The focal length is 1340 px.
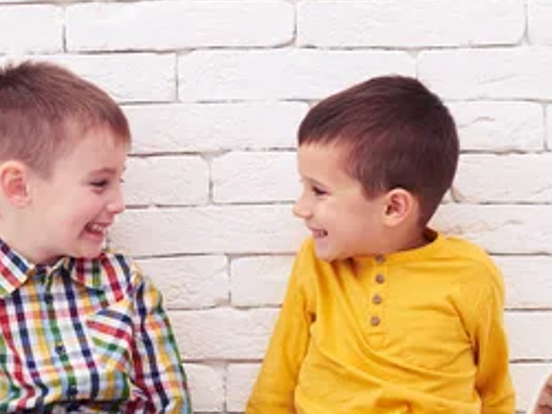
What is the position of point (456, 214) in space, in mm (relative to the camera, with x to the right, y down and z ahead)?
(312, 14, 2360)

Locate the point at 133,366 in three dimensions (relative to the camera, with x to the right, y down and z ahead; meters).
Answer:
(-0.24, 0.27, 2.25)

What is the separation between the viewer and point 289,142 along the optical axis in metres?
2.35

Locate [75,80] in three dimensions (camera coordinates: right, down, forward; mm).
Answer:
(-326, -206, 2178)

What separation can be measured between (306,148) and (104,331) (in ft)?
1.47

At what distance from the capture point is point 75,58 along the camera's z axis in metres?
2.31

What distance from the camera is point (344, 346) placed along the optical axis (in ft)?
7.26

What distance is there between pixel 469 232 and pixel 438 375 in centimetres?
30

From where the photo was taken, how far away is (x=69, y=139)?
7.03 ft

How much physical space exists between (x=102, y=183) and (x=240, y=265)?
0.32 m

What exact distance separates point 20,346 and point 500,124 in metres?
0.90

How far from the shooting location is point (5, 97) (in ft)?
7.12

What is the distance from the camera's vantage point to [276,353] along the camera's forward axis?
230 centimetres

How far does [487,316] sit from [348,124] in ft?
1.28

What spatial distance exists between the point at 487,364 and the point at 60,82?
2.78ft

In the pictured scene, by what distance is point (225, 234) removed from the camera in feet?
7.72

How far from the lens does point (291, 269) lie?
2358 mm

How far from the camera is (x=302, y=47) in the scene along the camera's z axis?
7.67 feet
